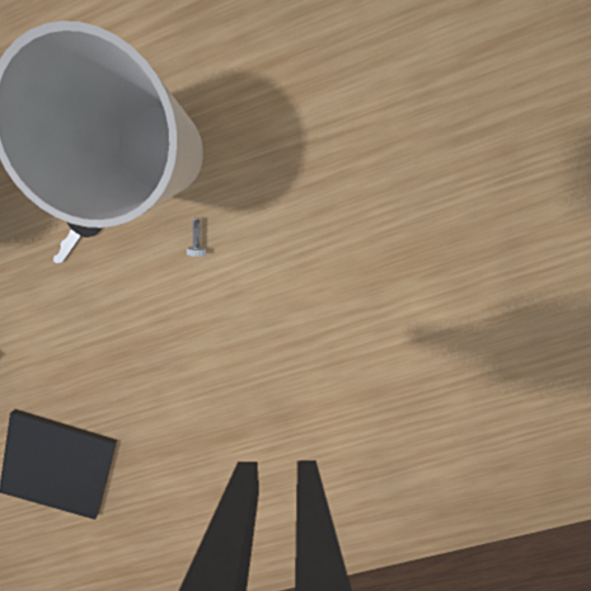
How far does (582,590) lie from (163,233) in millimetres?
554

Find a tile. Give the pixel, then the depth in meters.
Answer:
(56, 464), 0.301 meters

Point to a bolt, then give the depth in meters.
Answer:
(196, 240), 0.248 meters

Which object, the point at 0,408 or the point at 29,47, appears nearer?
the point at 29,47

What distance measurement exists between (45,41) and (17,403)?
256 mm

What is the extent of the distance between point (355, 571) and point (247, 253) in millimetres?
293

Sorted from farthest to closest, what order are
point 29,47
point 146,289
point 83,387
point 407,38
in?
point 83,387 > point 146,289 > point 407,38 > point 29,47

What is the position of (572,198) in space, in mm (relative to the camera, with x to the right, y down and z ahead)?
(172, -60, 244)

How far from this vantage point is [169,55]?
8.97 inches

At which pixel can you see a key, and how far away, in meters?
[74,239], 0.255 meters

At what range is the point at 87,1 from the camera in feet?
0.728

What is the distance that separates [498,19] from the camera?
219 millimetres

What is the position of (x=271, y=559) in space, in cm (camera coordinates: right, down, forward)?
(-2.1, 23.2, 33.1)

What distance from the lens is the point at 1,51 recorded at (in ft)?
0.753

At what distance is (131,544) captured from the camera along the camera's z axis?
12.98 inches

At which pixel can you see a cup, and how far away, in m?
(89, 126), 0.210 m

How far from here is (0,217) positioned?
0.255 m

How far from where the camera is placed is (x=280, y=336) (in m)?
0.273

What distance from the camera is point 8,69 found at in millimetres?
154

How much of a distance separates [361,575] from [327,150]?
53.1 cm
